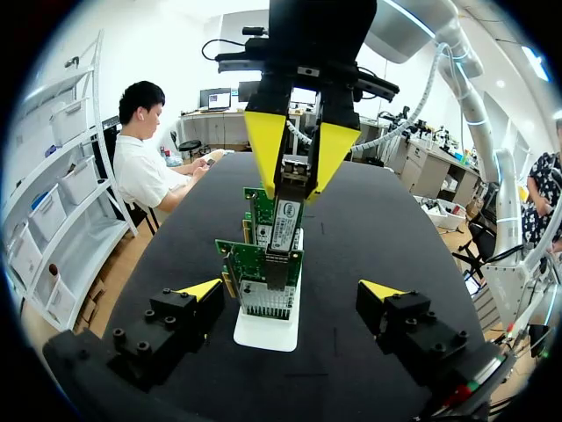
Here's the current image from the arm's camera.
**Which one is closer up, the silver optical module at (285,215) or the spot at (243,253)? Format: JSON**
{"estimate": "silver optical module at (285,215)"}

**How far into the scene is the spot at (376,360), counting from the camera (inches)? Format: JSON**
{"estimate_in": 7}

**Please verify whether the lens is less than 30 in from the spot at (162,225). Format: JSON**
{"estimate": true}

**Report the depth value at the spot at (342,126). In inches, please. Format: JSON**
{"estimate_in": 5}

